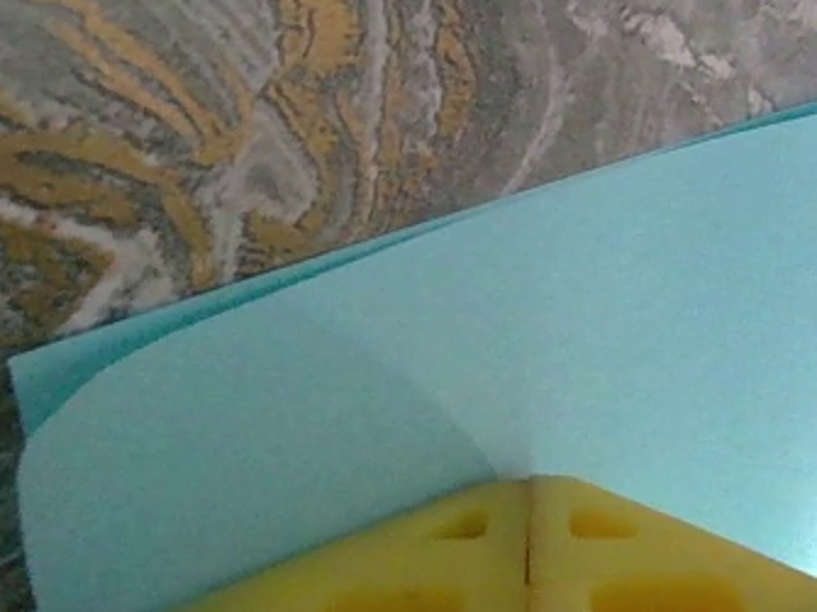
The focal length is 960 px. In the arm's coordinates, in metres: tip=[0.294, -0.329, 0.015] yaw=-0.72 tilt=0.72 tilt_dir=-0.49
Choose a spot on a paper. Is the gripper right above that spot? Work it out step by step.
Paper: pixel (637, 327)
Going straight down, the gripper lands at: (514, 527)
Gap right in the image ~ 0.016 m
Gap up in the image ~ 0.017 m
Image right, in the arm's axes = (cos(yaw), sin(yaw)) = (cos(-0.72), sin(-0.72)) = (0.752, -0.659)
Image up, in the arm's axes = (-sin(yaw), cos(yaw)) = (0.659, 0.752)
Move = gap right * image right + gap up * image up = 0.016 * (0.752, -0.659) + 0.017 * (0.659, 0.752) = (0.023, 0.002) m
Goal = tip + move = (0.294, -0.329) + (0.023, 0.002) = (0.317, -0.327) m
Length of the move = sqrt(0.023**2 + 0.002**2) = 0.023 m
Lined up (within 0.02 m)? 0.023 >= 0.02, so no
